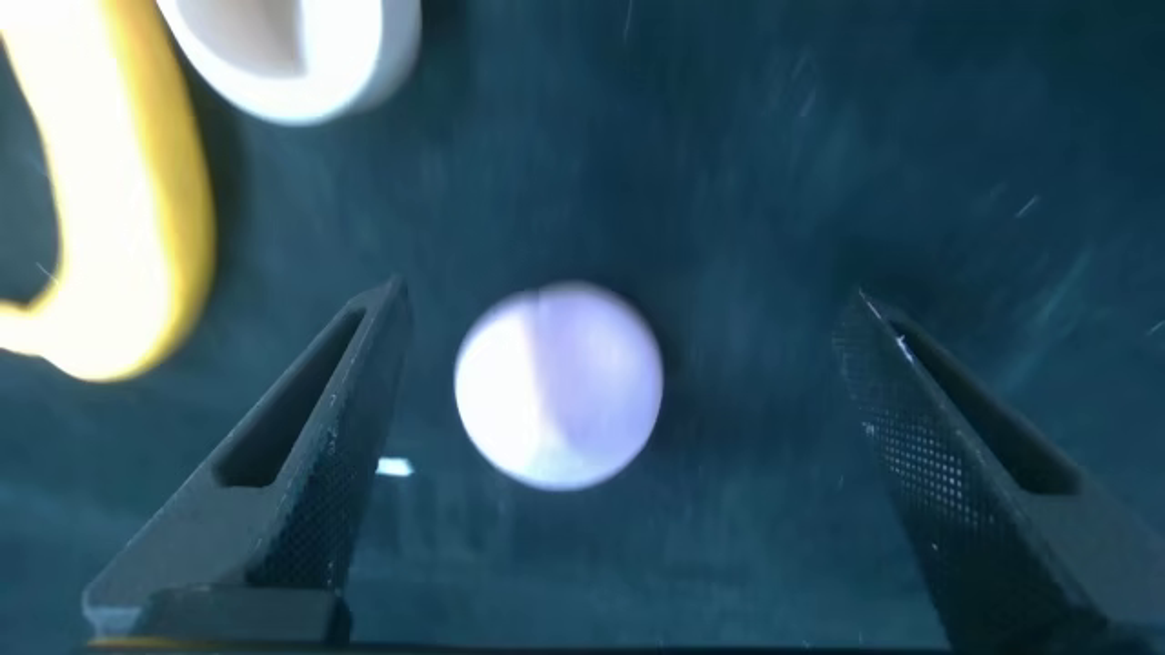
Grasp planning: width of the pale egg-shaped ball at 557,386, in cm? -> Around 6.7 cm.
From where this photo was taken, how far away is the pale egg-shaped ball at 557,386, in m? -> Around 0.175 m.
